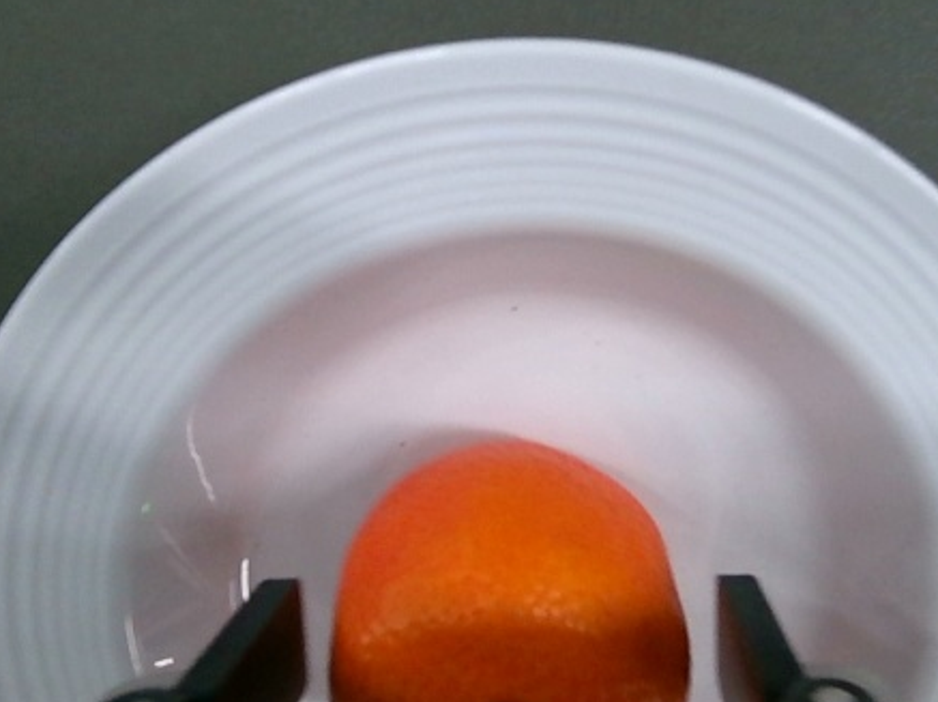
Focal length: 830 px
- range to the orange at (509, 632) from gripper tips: 4 centimetres
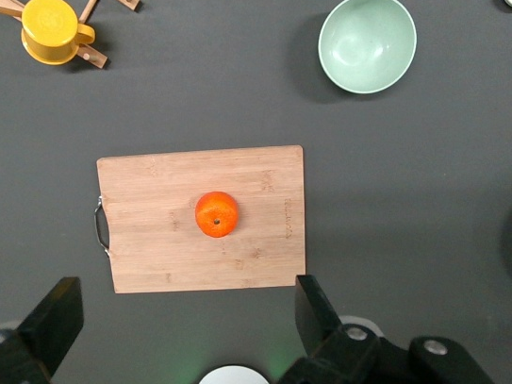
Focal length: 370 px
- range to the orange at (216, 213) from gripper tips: 38 centimetres
